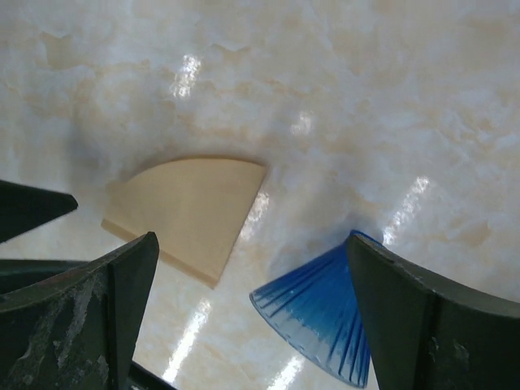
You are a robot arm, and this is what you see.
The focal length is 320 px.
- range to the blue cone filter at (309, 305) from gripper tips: 9.0 cm.
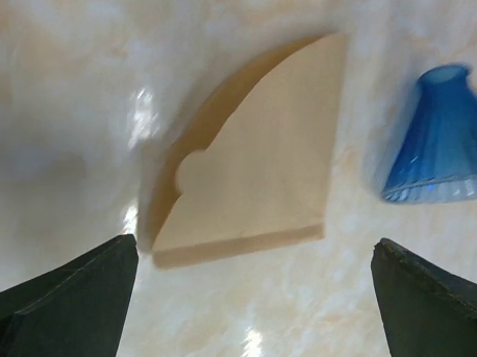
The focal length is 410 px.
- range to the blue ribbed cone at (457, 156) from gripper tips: 15.5 cm.
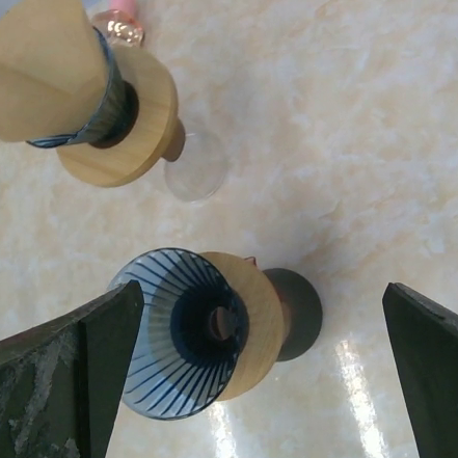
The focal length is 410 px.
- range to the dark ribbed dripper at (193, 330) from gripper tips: 15.3 cm.
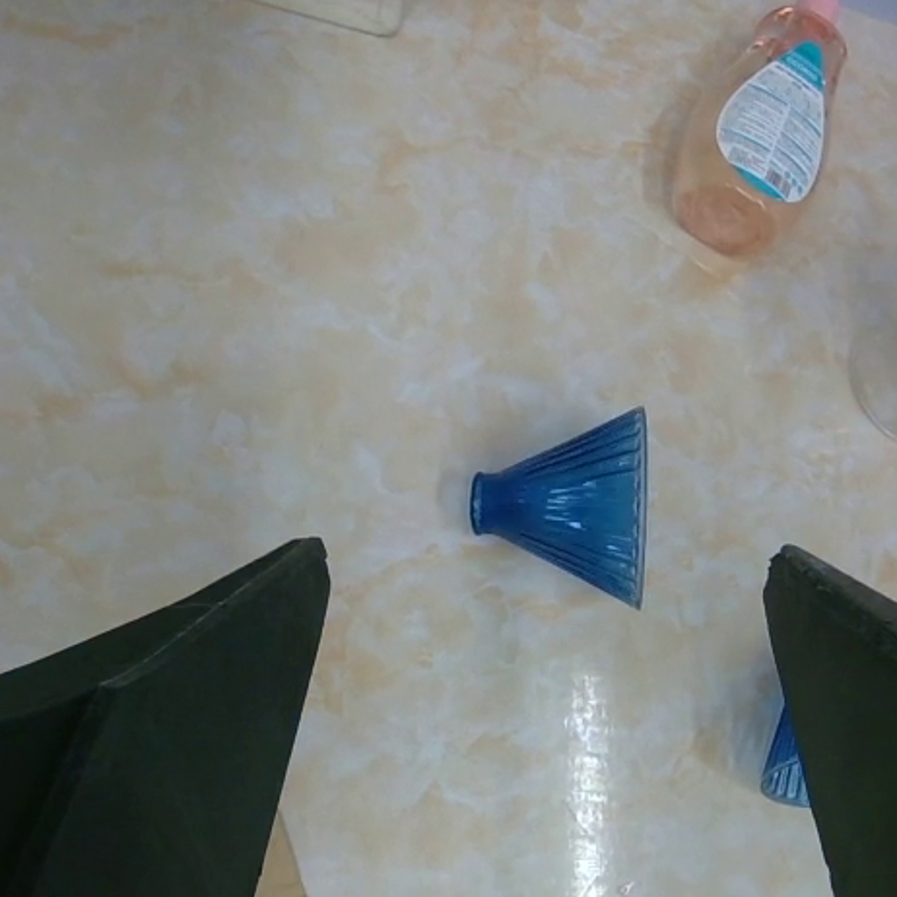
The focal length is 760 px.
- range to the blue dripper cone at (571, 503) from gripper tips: 19.3 cm.
